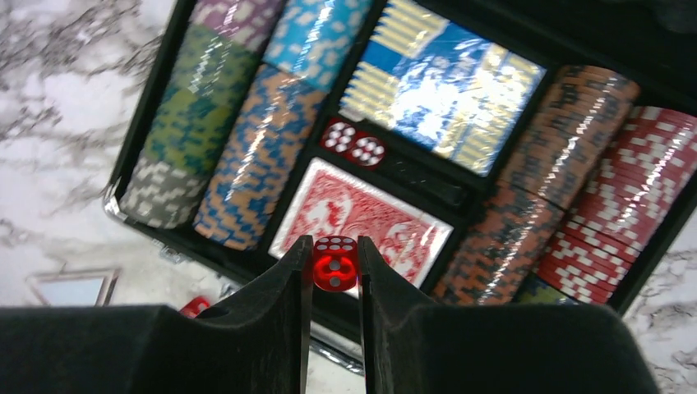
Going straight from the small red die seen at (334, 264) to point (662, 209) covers 16.7cm.
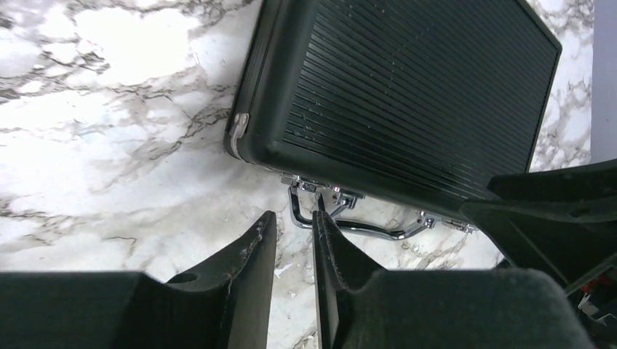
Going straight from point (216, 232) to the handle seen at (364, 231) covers 13.3cm.
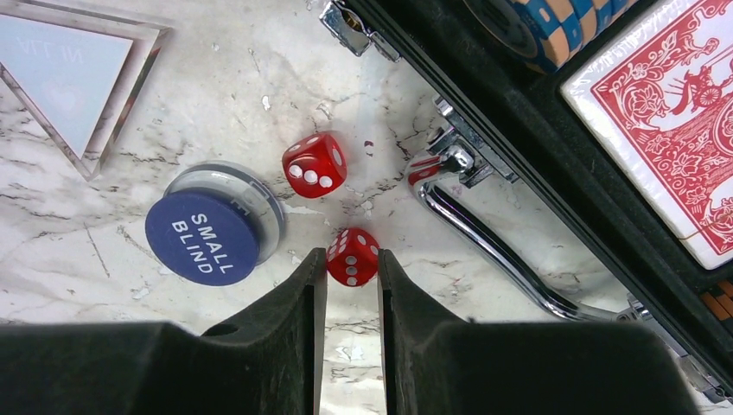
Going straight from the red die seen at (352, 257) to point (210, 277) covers 6.9cm.
